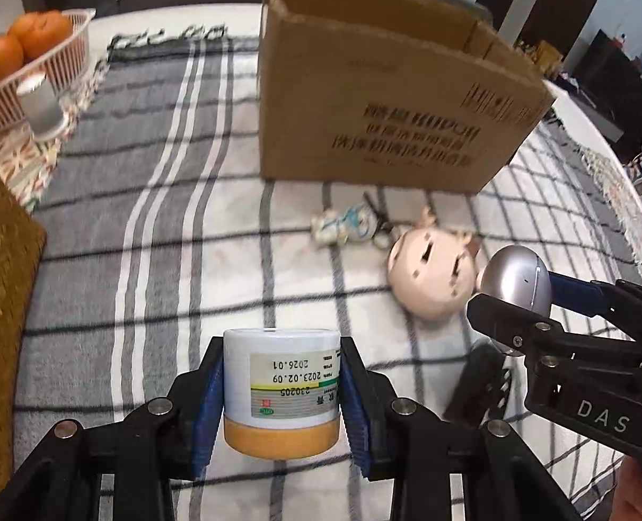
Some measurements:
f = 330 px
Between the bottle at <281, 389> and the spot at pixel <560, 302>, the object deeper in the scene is the spot at pixel <560, 302>.
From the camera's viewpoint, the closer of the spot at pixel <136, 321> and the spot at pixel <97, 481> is the spot at pixel <97, 481>.
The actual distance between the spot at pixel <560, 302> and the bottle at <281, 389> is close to 17.0 cm.
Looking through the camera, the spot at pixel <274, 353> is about 9.3 cm away.
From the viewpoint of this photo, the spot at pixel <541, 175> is 38.8 cm away.
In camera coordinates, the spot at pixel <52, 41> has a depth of 21.4 cm.
